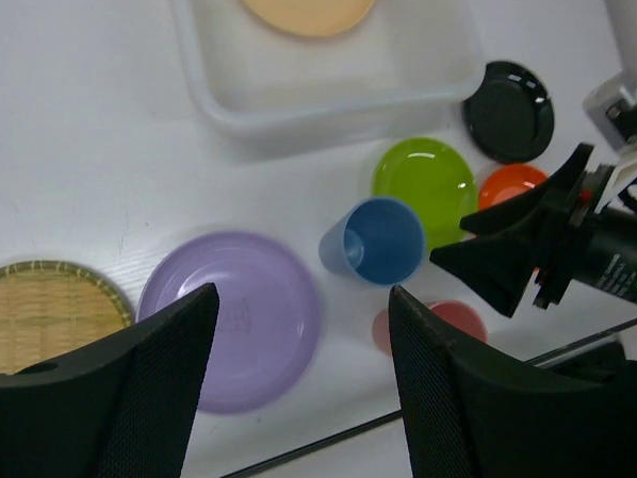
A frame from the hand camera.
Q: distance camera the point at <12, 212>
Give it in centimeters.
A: 42.8
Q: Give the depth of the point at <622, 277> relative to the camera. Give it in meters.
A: 0.268
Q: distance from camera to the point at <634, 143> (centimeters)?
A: 24.3
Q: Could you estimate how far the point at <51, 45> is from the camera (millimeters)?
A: 455
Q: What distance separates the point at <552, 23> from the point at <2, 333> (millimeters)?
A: 843
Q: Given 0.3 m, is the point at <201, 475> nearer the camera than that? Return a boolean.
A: False
